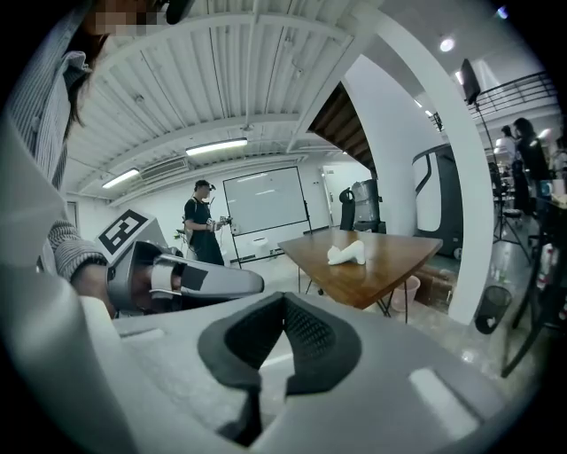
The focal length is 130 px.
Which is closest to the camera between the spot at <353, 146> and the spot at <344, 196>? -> The spot at <344, 196>.
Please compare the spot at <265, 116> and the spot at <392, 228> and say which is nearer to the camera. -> The spot at <392, 228>.
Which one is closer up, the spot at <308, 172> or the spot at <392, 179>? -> The spot at <392, 179>.
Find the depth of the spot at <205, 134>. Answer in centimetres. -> 211 centimeters.
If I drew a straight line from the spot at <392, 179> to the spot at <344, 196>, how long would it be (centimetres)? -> 58 centimeters.
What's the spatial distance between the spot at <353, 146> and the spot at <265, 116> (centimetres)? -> 205 centimeters.
